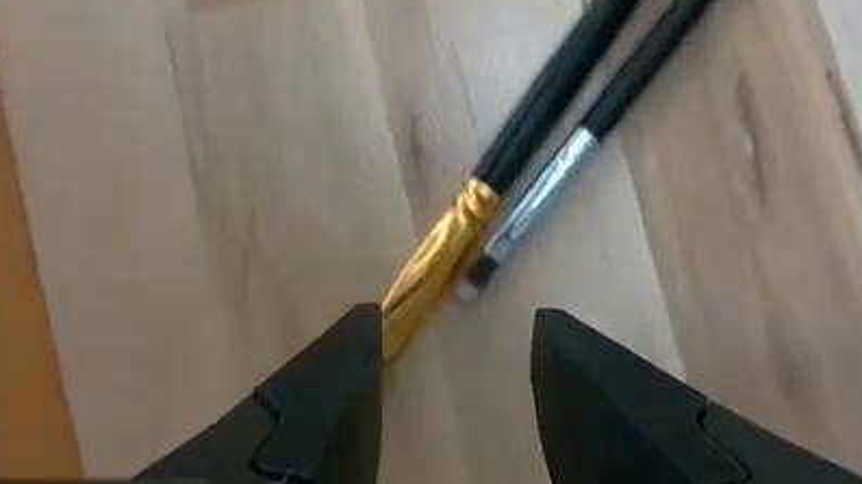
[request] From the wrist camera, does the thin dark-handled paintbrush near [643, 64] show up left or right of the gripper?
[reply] Aligning the TCP with the thin dark-handled paintbrush near [643, 64] requires a shift to the right.
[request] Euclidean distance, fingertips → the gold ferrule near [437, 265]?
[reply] The gap from the gripper tips to the gold ferrule near [437, 265] is around 3.2 centimeters.
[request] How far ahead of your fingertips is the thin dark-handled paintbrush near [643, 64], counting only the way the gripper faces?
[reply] The fingertips would draw even with the thin dark-handled paintbrush near [643, 64] after a forward move of 4.5 centimeters.
